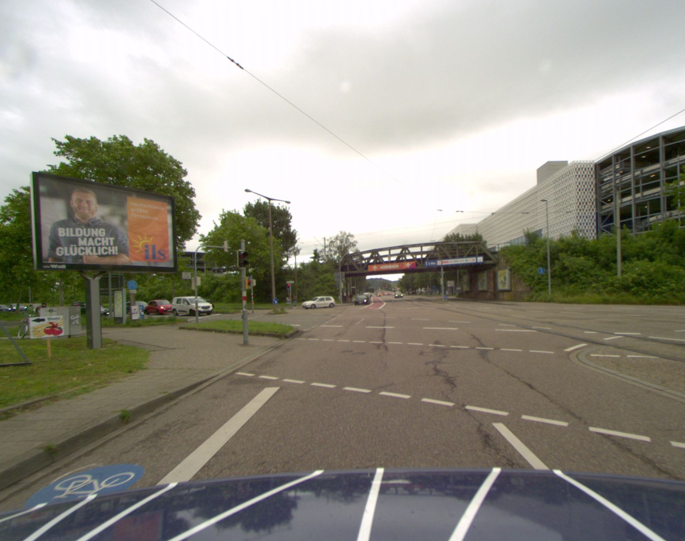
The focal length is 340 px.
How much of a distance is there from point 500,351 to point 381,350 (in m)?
3.32

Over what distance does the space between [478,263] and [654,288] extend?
86.4 ft

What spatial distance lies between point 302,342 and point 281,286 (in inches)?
1899

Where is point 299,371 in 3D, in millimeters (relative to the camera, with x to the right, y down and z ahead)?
(-935, 2308, 7847)

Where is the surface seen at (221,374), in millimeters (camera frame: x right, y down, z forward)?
(-2680, 2376, 8002)

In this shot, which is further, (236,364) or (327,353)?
(327,353)

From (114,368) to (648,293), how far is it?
3349cm

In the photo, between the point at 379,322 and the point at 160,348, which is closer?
the point at 160,348

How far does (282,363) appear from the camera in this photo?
8964 mm

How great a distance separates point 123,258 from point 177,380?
271 inches

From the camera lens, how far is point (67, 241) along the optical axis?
11.5 metres

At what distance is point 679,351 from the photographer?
733 cm

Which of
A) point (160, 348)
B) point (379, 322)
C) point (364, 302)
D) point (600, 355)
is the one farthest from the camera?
point (364, 302)

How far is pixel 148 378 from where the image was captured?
25.0 feet

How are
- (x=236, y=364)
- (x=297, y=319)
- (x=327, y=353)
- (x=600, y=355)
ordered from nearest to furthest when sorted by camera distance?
(x=600, y=355)
(x=236, y=364)
(x=327, y=353)
(x=297, y=319)

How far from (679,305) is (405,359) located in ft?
90.5

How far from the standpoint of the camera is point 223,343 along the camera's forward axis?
1313cm

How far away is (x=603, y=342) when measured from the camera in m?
9.04

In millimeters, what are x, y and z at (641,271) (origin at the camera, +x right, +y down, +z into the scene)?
(24346, -1, 25461)

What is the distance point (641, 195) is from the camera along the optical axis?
70813 millimetres

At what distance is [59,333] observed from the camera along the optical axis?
9.42 metres

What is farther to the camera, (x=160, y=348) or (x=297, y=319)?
(x=297, y=319)

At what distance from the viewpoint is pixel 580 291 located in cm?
2912
